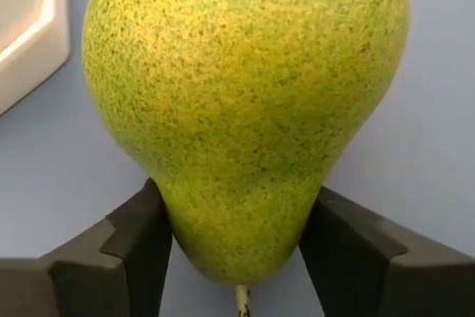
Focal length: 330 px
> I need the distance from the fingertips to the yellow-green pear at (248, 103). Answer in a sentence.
From the fingertips, the distance to the yellow-green pear comes to 5.4 centimeters.
